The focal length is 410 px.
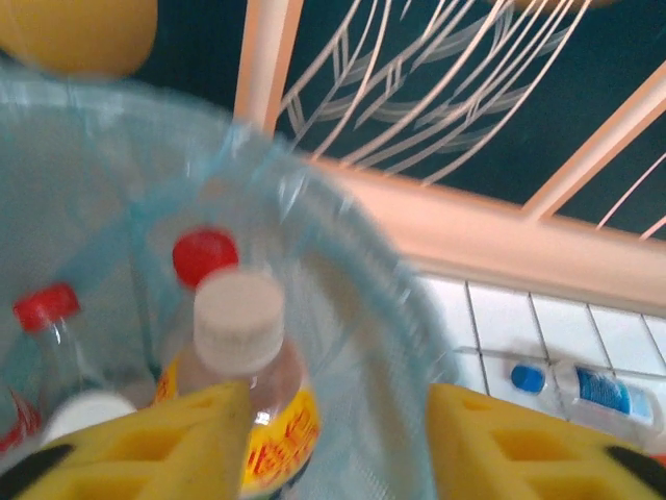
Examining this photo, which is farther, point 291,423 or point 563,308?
point 563,308

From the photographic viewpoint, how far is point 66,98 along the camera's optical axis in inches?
6.45

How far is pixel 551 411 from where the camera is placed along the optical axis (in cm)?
46.9

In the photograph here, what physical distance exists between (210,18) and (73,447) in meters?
0.350

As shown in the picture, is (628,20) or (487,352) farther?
(487,352)

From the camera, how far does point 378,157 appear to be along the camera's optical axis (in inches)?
17.39

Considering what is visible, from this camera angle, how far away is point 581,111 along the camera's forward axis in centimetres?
39.0

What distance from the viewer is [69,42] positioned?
1.142 feet

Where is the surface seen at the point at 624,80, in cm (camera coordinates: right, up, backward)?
(26.3, 15.3, -36.4)

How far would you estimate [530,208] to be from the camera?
0.498m

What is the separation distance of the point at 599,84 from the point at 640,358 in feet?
1.328

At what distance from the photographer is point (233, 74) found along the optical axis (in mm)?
370

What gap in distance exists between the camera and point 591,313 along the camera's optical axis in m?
0.592

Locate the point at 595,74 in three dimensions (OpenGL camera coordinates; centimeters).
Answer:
(23.4, 15.7, -36.0)

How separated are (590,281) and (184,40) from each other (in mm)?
616

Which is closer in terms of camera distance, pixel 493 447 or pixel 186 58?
pixel 493 447

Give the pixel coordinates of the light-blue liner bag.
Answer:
(343, 313)

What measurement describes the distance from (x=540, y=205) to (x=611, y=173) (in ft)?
0.256
